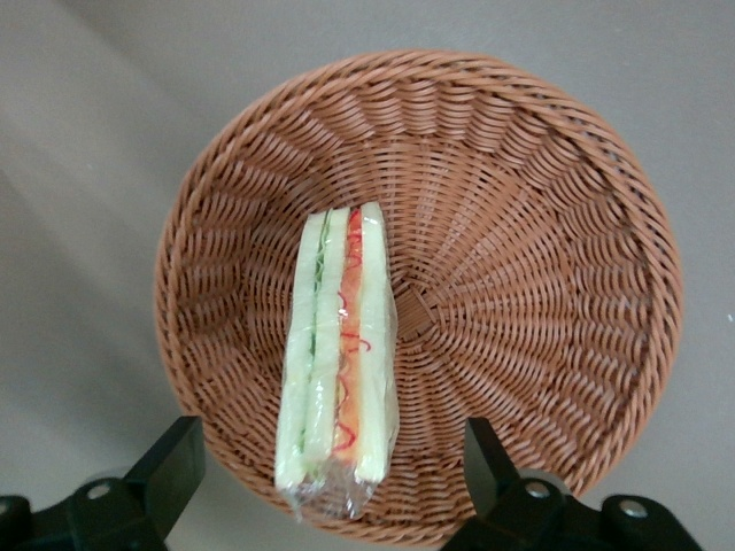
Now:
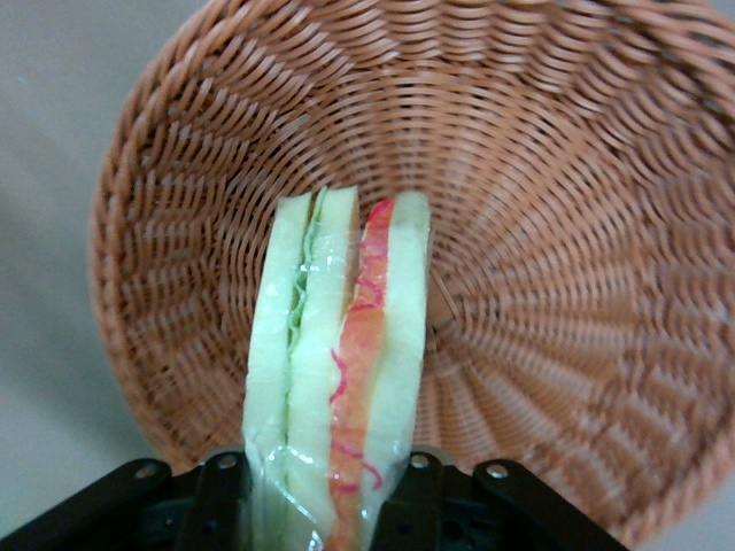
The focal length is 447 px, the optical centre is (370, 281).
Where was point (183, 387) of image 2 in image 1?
[224, 394]
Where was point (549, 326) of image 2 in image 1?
[506, 325]
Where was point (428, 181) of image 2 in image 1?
[404, 222]
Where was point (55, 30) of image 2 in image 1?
[119, 130]
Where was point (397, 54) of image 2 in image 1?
[374, 132]
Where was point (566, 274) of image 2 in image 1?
[513, 284]
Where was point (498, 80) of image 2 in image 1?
[449, 146]
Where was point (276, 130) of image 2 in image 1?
[287, 191]
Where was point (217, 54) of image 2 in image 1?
[248, 145]
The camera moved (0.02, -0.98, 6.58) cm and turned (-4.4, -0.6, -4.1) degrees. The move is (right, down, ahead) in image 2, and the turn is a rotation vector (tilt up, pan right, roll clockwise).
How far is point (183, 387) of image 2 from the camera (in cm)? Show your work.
In image 1: (224, 394)
Lens distortion: small
Without the rotation = (224, 394) rotated by (4.4, 0.6, 4.1) degrees = (225, 348)
Disparity in x = 225 - 183 = 42 px
Pixels from centre = 225 - 370 = -145 px
Depth = (focal length × move right - pixels from centre × move ahead) / disparity = (447 × 0.02 - (-145) × 6.58) / 42 = (8.94 - (-954.1)) / 42 = 963.04 / 42 = 22.9 cm
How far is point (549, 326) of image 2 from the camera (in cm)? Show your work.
In image 1: (506, 325)
Lens distortion: small
Without the rotation = (506, 325) rotated by (4.4, 0.6, 4.1) degrees = (508, 300)
Disparity in x = 508 - 549 = -41 px
Pixels from centre = 508 - 370 = 138 px
Depth = (focal length × move right - pixels from centre × move ahead) / disparity = (447 × 0.02 - 138 × 6.58) / (-41) = (8.94 - 908.04) / (-41) = -899.1 / (-41) = 21.9 cm
